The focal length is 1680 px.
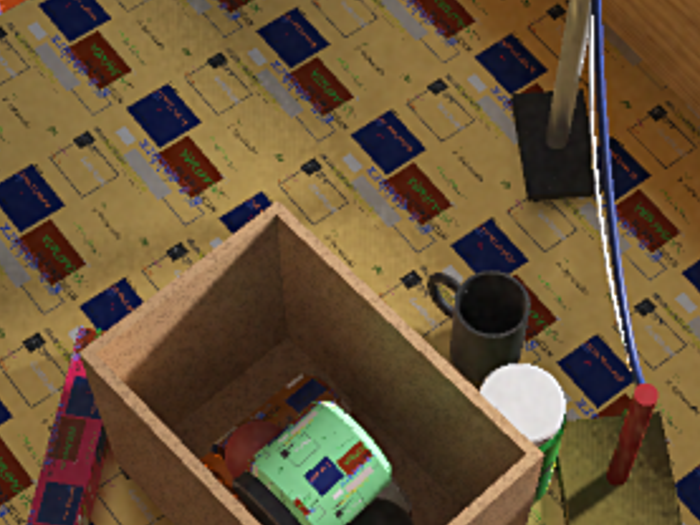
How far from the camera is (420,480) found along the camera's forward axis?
4.800ft

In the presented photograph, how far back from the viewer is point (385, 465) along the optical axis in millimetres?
1260

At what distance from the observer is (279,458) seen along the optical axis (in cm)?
124.8

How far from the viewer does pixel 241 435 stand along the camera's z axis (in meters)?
1.319

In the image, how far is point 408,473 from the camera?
146.7cm

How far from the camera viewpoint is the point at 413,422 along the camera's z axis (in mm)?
1407

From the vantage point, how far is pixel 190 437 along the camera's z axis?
148.5 centimetres

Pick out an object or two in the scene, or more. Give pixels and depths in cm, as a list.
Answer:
- jar [314,478]: 123.7 cm

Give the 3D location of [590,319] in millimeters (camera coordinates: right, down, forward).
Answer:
(222, 52, 1543)

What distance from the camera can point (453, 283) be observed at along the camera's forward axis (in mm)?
1473
